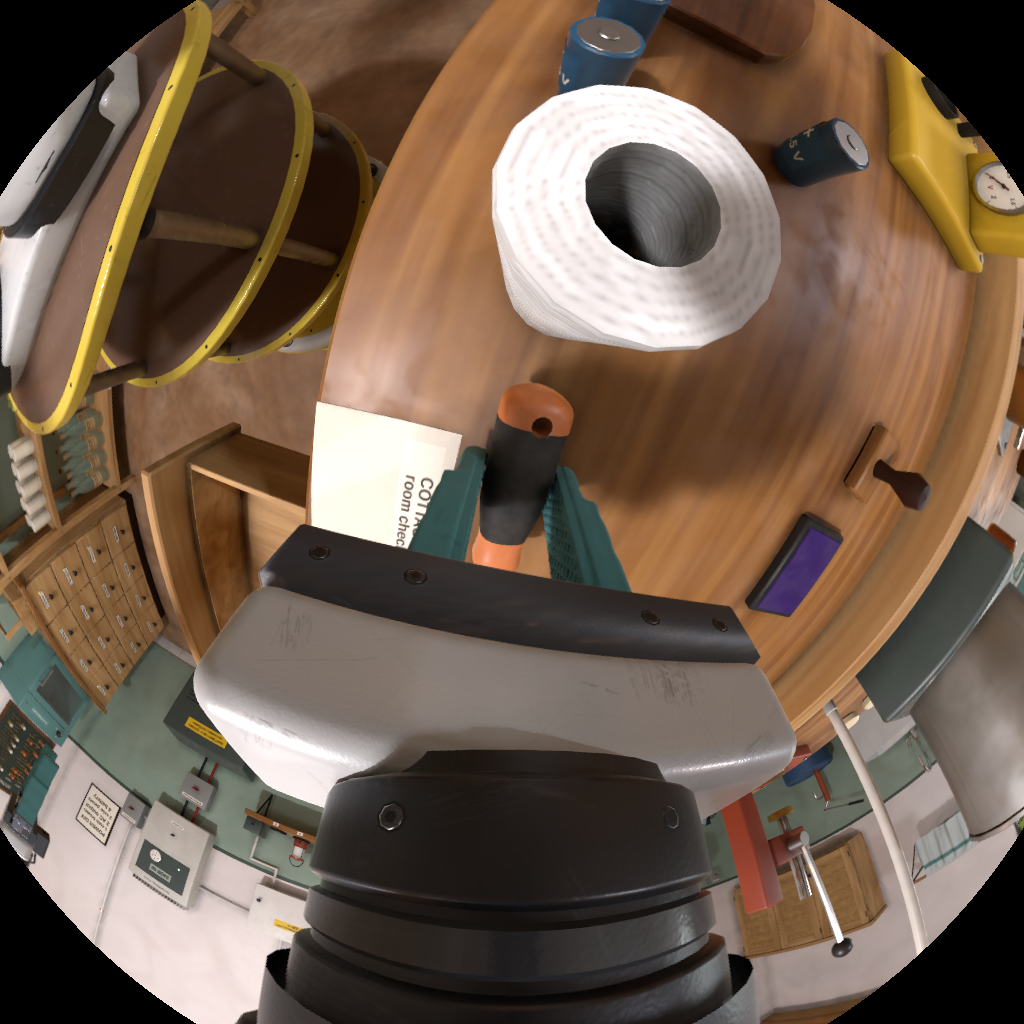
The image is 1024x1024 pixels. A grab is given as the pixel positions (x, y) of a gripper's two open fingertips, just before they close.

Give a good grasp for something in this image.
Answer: [[497, 145], [712, 346]]

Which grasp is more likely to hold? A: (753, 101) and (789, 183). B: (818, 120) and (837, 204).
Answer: B

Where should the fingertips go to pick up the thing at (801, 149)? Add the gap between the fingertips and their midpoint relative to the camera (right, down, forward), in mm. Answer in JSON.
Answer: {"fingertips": [[791, 116], [841, 194]], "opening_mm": 55, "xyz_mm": [174, -203, 75]}

